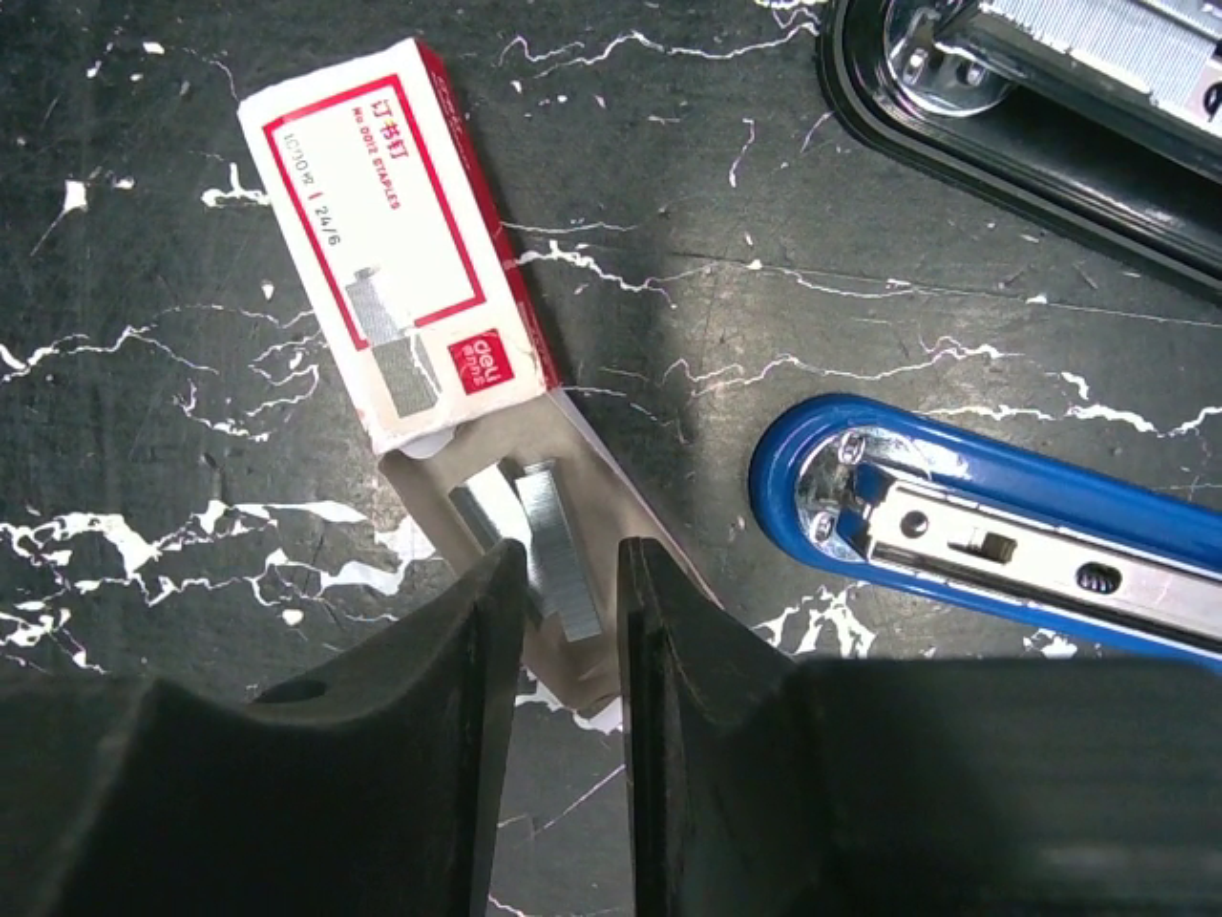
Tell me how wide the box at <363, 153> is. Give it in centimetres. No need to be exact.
roughly 4 centimetres
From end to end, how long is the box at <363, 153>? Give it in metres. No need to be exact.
roughly 0.07 metres
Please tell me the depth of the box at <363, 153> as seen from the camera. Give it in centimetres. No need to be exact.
roughly 13 centimetres
